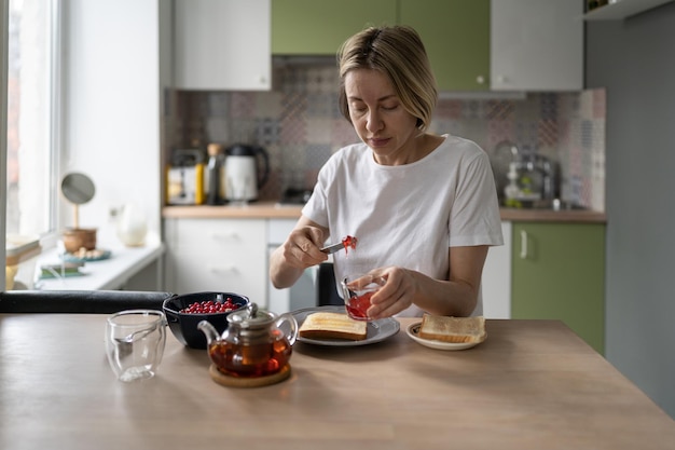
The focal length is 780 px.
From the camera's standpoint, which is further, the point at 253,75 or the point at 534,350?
the point at 253,75

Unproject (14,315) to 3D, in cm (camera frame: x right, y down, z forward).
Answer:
(-75, 21, 179)

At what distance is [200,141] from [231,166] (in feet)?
1.38

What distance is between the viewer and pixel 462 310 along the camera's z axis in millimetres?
1740

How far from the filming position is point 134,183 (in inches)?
146

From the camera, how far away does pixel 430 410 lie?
119 centimetres

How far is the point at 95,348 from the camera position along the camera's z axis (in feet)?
5.02

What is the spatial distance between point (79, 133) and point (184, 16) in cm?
79

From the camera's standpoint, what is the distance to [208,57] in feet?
12.8

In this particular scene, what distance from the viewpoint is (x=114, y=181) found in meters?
3.70

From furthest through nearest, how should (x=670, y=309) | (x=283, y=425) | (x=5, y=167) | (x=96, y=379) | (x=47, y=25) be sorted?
(x=47, y=25) → (x=670, y=309) → (x=5, y=167) → (x=96, y=379) → (x=283, y=425)

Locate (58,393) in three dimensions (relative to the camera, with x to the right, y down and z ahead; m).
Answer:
(-0.46, 0.27, 1.27)

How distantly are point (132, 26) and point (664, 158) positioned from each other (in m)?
2.39

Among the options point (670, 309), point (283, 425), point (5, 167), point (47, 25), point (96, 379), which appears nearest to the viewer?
point (283, 425)

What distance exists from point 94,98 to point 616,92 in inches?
94.1

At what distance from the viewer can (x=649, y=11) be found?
2988mm

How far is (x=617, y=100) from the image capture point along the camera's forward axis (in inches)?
136

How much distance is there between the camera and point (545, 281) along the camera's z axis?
12.1 feet

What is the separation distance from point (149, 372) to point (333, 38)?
9.01 ft

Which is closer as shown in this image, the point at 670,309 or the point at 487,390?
the point at 487,390

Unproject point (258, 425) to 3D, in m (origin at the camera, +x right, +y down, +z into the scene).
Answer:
(-0.12, 0.29, 1.13)

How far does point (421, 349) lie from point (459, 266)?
373 mm

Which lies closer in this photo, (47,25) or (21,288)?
(21,288)
